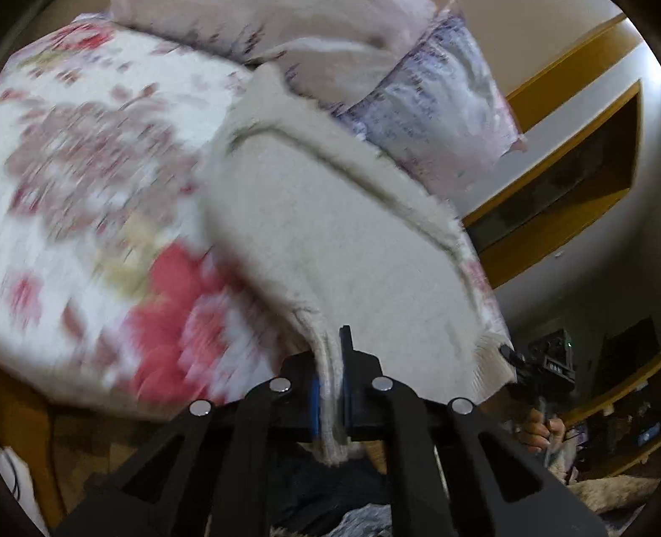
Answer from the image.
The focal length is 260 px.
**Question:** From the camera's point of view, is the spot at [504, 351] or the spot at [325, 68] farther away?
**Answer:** The spot at [325, 68].

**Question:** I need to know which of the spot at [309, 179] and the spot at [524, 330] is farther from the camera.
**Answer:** The spot at [524, 330].

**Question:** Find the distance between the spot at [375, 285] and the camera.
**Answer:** 22.8 centimetres.

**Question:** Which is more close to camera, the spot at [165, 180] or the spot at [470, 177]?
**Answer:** The spot at [165, 180].

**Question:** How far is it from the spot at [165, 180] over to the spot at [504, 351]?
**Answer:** 39.6 centimetres.

